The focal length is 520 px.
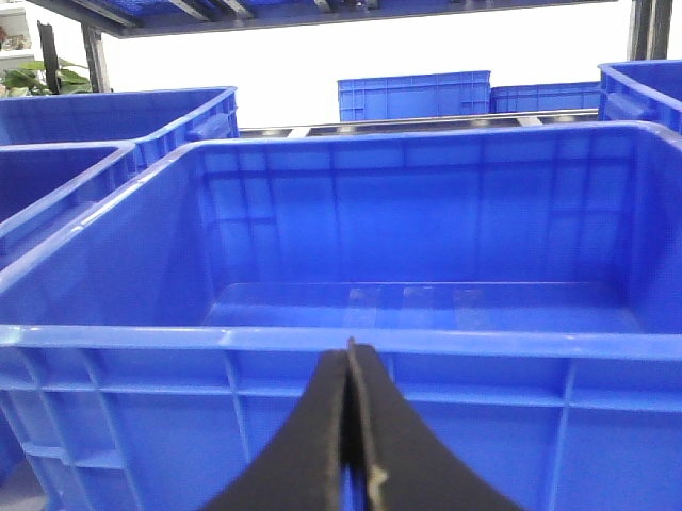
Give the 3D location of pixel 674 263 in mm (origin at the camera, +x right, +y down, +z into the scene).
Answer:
(256, 15, 404)

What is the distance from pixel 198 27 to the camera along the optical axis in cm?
210.1

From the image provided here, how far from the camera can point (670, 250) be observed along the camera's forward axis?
0.407 m

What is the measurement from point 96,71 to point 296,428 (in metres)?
2.297

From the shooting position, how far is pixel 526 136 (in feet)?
1.537

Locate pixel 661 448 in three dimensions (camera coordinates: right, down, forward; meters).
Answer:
(0.132, 0.084, 0.215)

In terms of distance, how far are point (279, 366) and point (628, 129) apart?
0.390m

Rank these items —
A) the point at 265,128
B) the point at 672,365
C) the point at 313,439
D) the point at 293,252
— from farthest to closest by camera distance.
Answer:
the point at 265,128 → the point at 293,252 → the point at 672,365 → the point at 313,439

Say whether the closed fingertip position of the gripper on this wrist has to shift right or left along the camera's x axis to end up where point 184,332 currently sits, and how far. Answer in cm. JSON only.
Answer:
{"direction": "left", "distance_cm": 6.8}

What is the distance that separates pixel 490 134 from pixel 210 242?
292mm

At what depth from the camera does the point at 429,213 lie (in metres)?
0.510

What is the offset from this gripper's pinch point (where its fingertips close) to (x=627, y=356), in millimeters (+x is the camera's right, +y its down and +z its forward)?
(101, 9, 75)

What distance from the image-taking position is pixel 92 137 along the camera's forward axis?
881 mm

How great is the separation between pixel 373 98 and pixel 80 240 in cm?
127.0

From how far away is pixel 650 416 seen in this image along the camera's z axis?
209mm

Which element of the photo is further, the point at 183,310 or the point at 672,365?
the point at 183,310

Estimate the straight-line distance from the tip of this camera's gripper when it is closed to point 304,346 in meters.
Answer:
0.098

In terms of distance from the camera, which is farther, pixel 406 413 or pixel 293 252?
pixel 293 252

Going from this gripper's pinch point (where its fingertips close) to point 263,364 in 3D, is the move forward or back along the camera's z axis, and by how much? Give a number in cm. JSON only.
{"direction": "forward", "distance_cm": 10.7}

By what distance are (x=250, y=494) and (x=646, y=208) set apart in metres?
0.471

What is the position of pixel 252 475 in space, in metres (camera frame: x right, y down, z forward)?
(-0.011, 0.030, 0.069)

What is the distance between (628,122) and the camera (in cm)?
46.1

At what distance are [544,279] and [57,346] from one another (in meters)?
0.445

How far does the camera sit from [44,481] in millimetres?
278

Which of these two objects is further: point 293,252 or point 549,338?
point 293,252

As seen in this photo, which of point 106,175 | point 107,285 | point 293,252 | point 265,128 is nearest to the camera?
point 107,285

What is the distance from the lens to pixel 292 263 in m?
0.557
